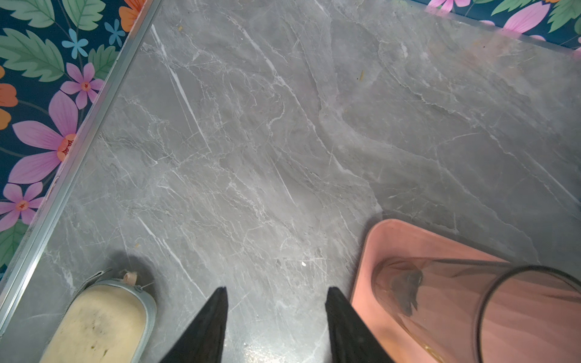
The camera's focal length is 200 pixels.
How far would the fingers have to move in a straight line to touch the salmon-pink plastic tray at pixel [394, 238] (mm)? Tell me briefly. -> 207mm, roughly.
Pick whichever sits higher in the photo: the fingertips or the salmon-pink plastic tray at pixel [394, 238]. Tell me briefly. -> In the photo, the salmon-pink plastic tray at pixel [394, 238] appears higher than the fingertips.
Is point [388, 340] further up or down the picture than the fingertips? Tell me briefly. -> Point [388, 340] is further down in the picture.
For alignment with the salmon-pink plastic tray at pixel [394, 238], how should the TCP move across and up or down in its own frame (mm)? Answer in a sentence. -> Go 138mm right and 82mm down.
